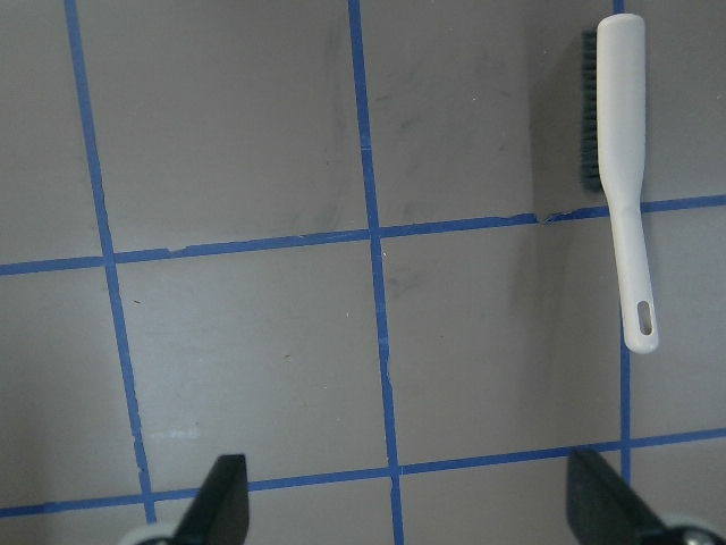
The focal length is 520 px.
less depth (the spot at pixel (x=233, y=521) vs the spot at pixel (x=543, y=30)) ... spot at pixel (x=233, y=521)
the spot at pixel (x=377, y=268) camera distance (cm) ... 49
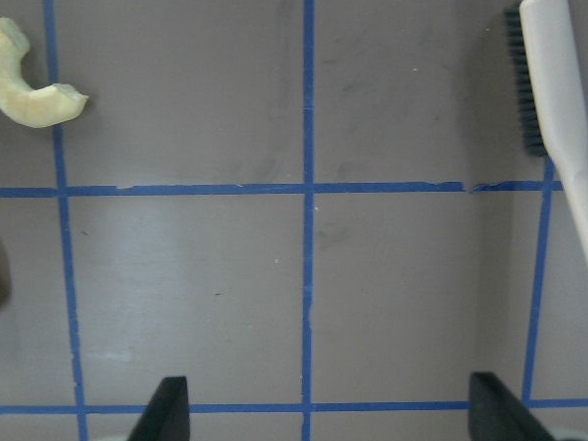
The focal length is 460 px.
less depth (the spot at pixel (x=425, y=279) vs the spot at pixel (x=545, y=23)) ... spot at pixel (x=545, y=23)
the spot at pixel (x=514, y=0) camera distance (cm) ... 42
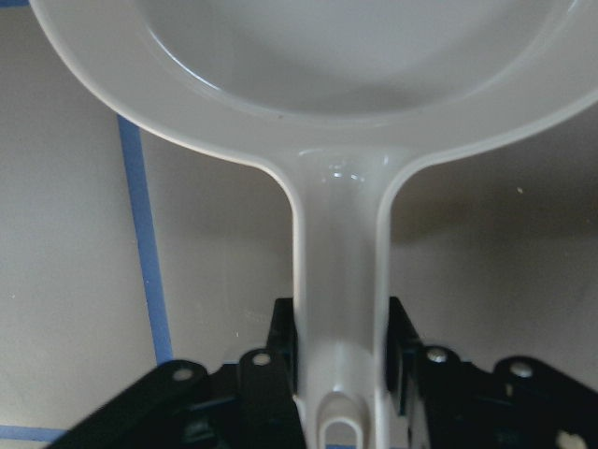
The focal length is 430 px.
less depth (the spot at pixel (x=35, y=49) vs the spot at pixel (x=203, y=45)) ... spot at pixel (x=203, y=45)
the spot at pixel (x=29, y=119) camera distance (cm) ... 21
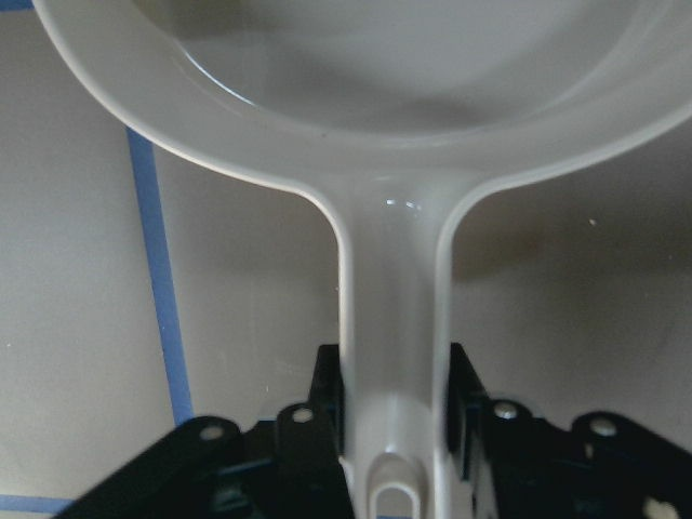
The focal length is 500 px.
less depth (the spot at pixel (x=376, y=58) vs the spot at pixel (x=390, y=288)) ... spot at pixel (x=390, y=288)
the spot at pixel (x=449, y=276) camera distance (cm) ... 15
